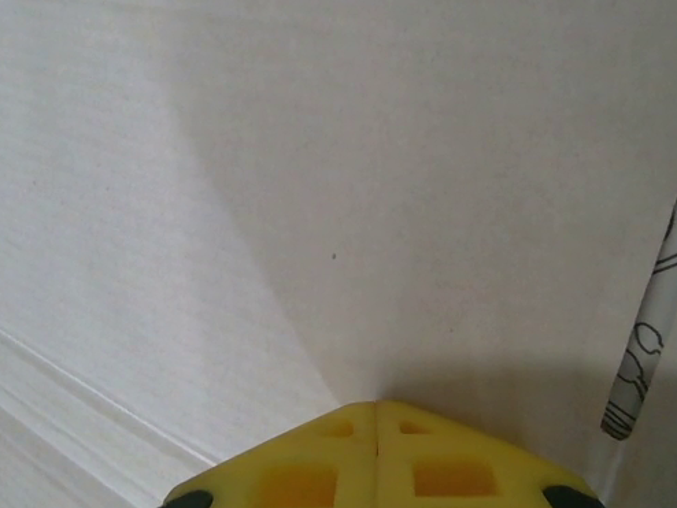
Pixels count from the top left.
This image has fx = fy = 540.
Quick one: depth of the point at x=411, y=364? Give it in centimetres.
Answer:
The camera is 8.8 cm from the point at x=411, y=364.
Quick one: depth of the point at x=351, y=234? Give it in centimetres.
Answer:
The camera is 9.0 cm from the point at x=351, y=234.
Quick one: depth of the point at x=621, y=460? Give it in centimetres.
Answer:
The camera is 7.3 cm from the point at x=621, y=460.
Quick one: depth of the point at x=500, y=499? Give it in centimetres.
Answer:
The camera is 6.2 cm from the point at x=500, y=499.
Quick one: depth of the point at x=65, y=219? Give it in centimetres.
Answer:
The camera is 13.3 cm from the point at x=65, y=219.
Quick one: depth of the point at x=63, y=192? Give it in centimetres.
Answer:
The camera is 13.1 cm from the point at x=63, y=192.
